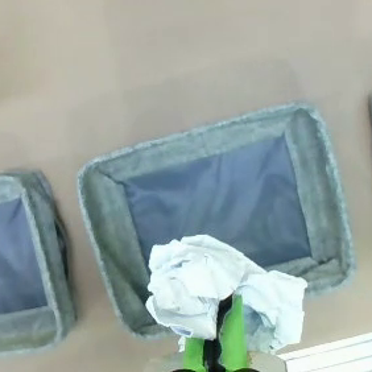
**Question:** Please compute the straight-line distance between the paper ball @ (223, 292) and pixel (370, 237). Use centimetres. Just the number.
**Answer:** 50.7

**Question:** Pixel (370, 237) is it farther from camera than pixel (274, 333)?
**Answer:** yes

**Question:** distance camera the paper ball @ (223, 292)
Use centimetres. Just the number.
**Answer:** 13.7

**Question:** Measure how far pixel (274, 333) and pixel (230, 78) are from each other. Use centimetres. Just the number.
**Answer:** 47.6

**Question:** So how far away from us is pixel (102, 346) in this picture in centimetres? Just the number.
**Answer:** 63.4

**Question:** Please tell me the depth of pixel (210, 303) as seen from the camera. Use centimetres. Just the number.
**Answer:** 13.6

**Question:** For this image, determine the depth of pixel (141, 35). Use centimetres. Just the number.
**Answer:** 59.0

